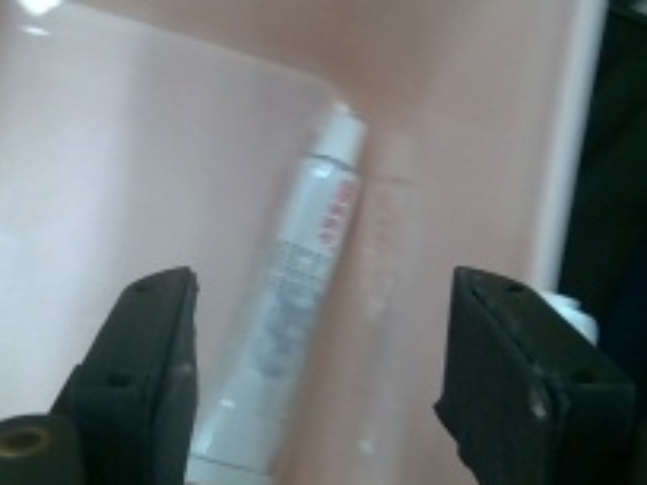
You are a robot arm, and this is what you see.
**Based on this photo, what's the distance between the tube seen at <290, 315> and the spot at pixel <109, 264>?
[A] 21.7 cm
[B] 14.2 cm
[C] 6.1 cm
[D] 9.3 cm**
C

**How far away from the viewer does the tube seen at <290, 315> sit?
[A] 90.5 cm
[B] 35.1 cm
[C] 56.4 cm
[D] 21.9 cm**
D

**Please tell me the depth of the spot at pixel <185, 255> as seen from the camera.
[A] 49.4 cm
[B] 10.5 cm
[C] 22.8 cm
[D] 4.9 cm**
C

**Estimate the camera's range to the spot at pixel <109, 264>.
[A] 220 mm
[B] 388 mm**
A

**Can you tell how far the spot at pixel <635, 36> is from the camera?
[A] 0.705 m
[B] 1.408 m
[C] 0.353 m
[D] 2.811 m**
C

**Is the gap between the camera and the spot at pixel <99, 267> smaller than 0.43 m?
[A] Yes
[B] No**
A

